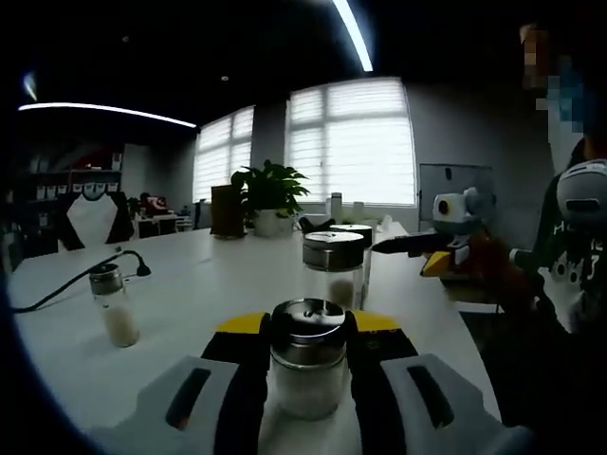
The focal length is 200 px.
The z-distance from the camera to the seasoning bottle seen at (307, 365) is 8.9 cm.
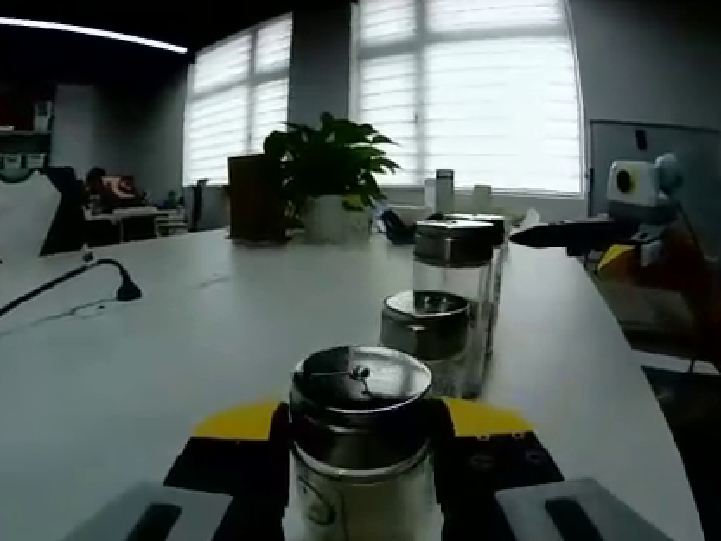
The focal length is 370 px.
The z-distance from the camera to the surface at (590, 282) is 54.8 cm.
